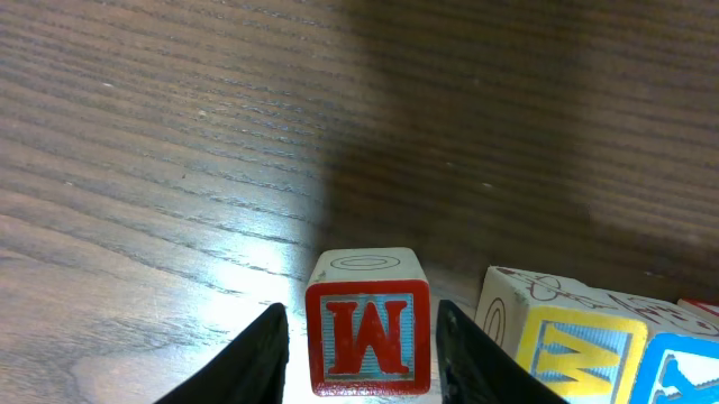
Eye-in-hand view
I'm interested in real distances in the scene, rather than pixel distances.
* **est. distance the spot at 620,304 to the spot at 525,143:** 2.1 inches
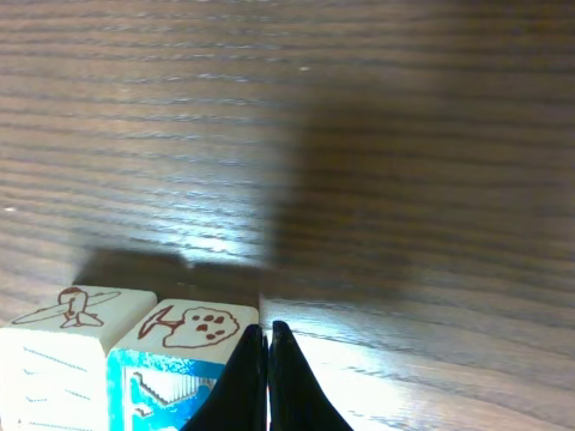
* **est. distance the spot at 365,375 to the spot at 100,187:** 3.7 inches
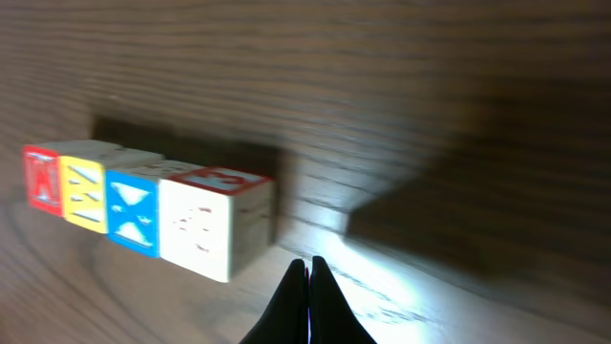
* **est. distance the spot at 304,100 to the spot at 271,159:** 1.0 inches
